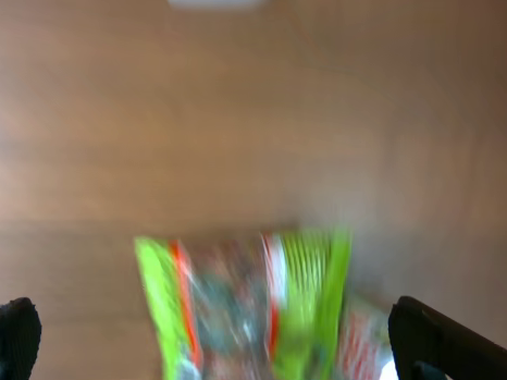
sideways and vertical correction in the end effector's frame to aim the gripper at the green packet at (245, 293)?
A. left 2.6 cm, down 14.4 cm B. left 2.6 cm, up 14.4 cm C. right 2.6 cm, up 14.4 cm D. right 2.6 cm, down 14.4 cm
D.
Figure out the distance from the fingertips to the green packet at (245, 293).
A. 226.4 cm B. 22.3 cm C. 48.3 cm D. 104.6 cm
B.
